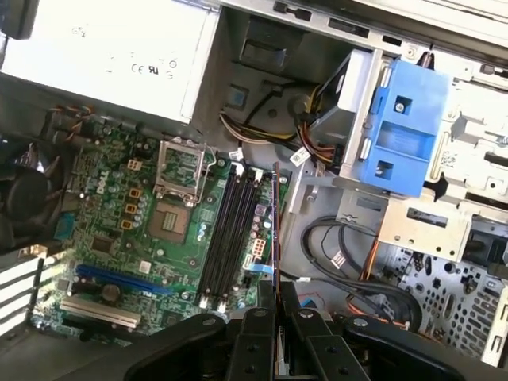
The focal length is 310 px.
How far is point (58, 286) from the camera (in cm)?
35.4
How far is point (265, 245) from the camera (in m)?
0.353
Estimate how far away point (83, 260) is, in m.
0.354
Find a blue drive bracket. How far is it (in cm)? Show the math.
Location: (408, 107)
Opposite edges: (385, 189), (419, 67)
Apparent size = √((419 - 385)² + (189 - 67)²) = 127 px
Physical size ≈ 8.1 cm
Depth = focal length · physical size / apparent size = 310 · 8.1 / 127 = 19.8 cm
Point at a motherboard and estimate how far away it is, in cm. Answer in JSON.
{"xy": [167, 234], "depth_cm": 35.1}
